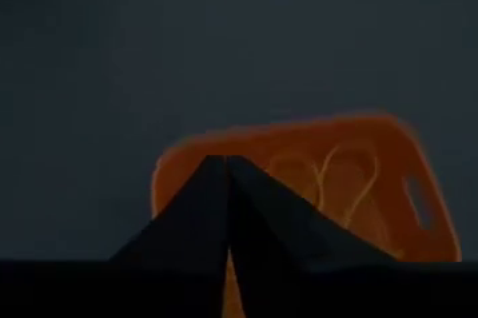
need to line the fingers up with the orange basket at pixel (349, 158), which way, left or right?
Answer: right
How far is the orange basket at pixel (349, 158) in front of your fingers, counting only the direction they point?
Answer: 15.2cm
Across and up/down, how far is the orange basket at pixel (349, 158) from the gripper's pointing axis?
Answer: 9.3cm to the right, then 7.8cm down
